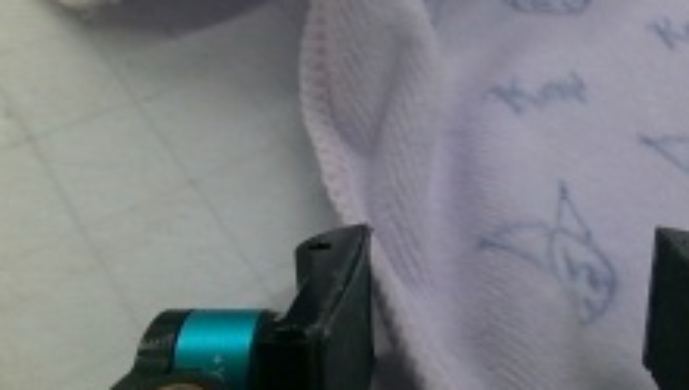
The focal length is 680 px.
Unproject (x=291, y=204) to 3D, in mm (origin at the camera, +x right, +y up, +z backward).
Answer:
(-9, -2, -125)

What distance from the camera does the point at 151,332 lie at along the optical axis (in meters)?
0.08

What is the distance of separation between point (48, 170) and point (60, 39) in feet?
0.11

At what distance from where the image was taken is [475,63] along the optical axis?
14.2 centimetres

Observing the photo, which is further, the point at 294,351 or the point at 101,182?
the point at 101,182

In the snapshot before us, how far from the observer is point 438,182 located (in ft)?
0.37

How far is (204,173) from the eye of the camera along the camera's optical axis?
130 mm

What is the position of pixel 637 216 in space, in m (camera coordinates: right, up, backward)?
(0.053, -0.004, -0.116)

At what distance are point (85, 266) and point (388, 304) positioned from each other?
0.05m

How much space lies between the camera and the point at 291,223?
0.403 ft

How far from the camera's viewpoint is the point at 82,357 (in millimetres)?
107

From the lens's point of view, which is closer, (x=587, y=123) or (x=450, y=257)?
(x=450, y=257)

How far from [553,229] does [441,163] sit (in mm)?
23

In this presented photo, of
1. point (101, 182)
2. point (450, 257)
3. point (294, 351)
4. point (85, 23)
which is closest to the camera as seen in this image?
point (294, 351)

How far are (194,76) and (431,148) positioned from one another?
0.06m

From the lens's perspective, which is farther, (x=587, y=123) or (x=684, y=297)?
(x=587, y=123)

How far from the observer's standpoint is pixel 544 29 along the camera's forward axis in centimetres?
15.5

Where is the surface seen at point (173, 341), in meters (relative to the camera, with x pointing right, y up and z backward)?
(-0.018, -0.016, -0.077)

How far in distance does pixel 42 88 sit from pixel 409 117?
73mm

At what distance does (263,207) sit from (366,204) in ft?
0.09

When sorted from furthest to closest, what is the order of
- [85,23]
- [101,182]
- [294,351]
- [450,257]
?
1. [85,23]
2. [101,182]
3. [450,257]
4. [294,351]

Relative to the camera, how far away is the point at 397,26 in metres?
0.12

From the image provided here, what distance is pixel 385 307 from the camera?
0.304ft
